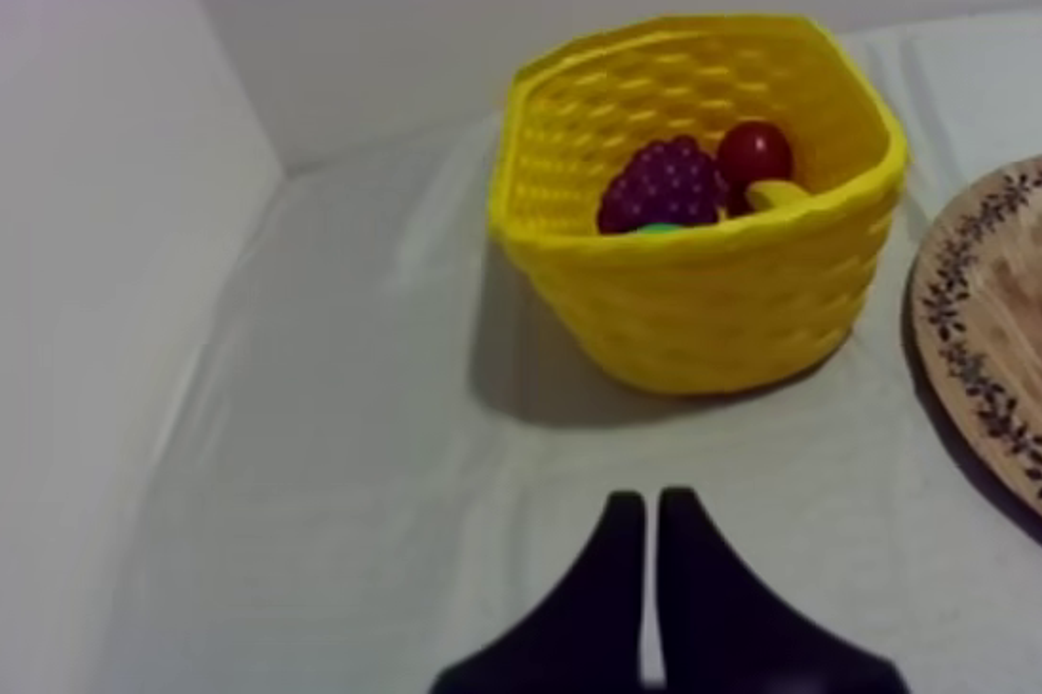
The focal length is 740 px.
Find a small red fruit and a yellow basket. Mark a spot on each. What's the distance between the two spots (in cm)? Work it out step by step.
Small red fruit: at (755, 151), depth ≈ 43.4 cm
Yellow basket: at (706, 307), depth ≈ 29.6 cm
Gap in the image plane ≈ 11.2 cm
Depth gap = 43.4 - 29.6 = 13.8 cm
Straight-line distance = sqrt(gap in the image plane^2 + depth gap^2) = sqrt(11.2^2 + 13.8^2) = 17.8 cm
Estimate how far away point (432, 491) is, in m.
0.35
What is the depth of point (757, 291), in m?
0.29
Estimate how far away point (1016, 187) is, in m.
0.39
